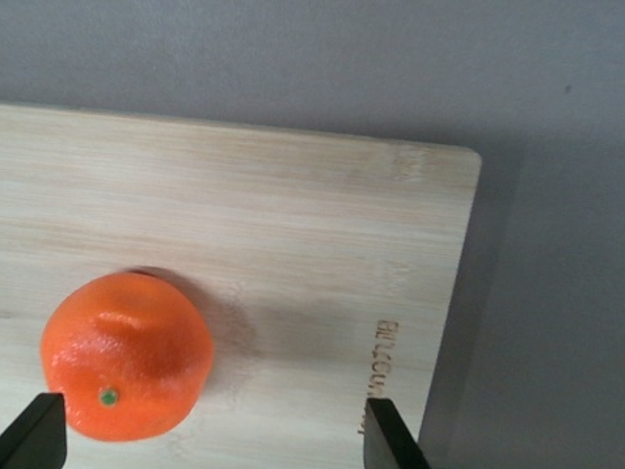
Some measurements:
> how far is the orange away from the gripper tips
About 2.2 inches.
